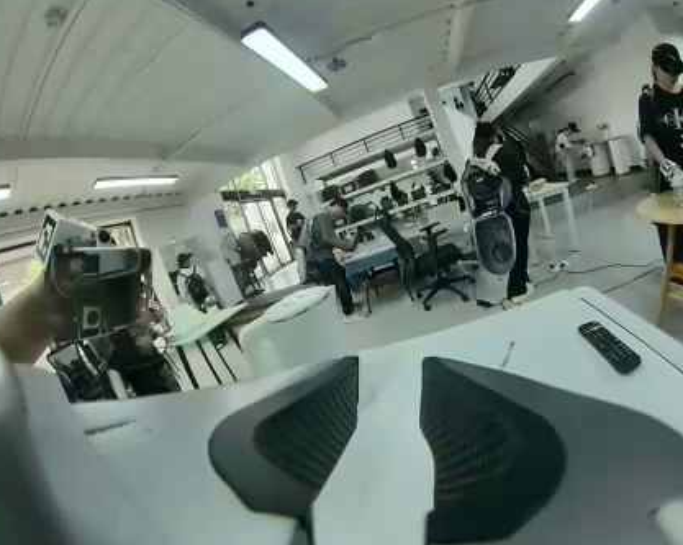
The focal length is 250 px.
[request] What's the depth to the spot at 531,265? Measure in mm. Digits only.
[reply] 2113
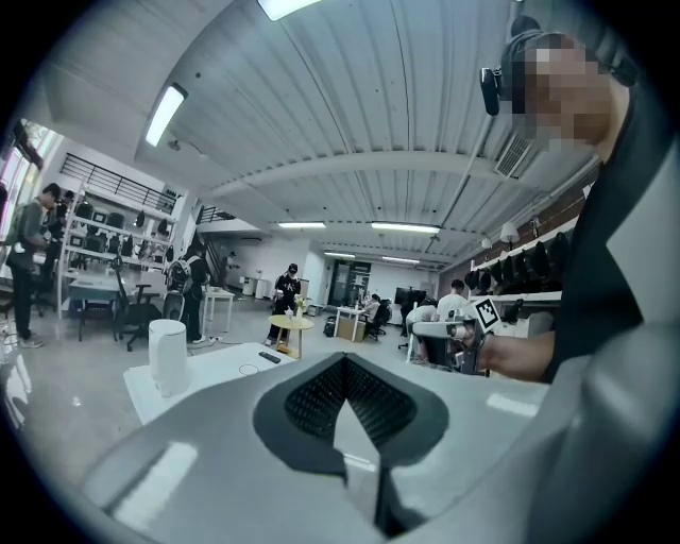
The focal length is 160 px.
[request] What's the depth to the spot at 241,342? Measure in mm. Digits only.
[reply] 2364
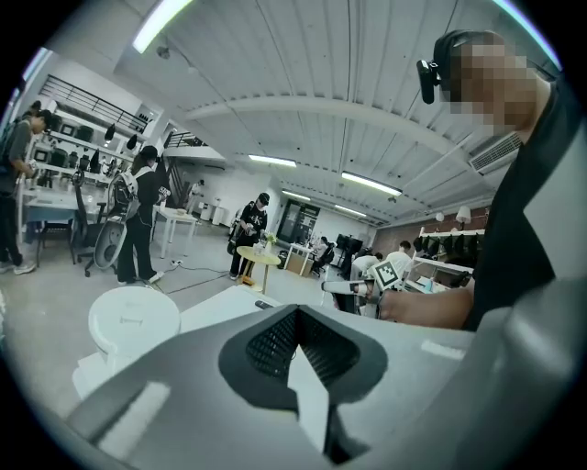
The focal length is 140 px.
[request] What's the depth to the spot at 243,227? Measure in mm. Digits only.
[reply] 2012
